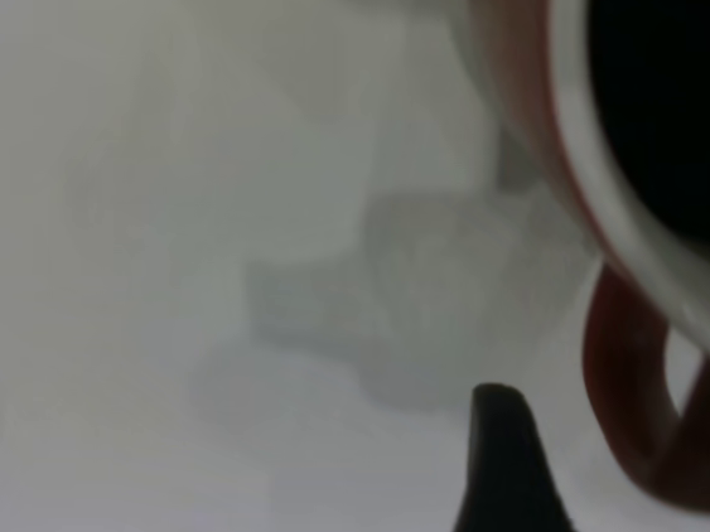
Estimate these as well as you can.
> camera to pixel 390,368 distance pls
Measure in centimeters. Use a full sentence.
Pixel 390,368 sits 20.6 cm from the camera.
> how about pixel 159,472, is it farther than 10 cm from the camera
yes
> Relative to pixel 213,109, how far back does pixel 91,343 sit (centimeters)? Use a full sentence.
Pixel 91,343 is farther from the camera than pixel 213,109 by 3.4 cm.
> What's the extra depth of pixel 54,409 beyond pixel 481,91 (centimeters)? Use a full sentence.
Behind pixel 481,91, at a greater camera distance, sits pixel 54,409, by 5.7 cm.
